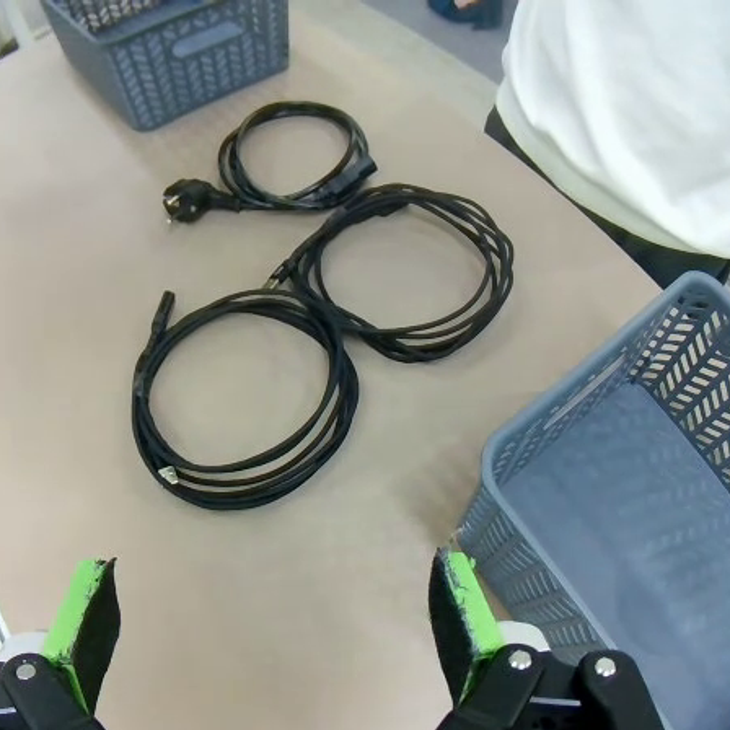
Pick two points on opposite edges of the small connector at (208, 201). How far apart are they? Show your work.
Real span ≈ 6.7 cm
Edge pixels: (163, 201), (238, 201)
Span in the image = 238 - 163 = 75 px
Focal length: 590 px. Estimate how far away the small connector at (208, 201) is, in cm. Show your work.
Depth = focal length · real span / span in the image = 590 · 6.7 / 75 = 52.7 cm
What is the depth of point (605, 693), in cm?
8.0
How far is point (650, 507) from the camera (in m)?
0.362
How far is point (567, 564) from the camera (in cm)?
35.5
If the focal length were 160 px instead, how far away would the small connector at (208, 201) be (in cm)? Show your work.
Depth = focal length · real span / span in the image = 160 · 6.7 / 75 = 14.3 cm
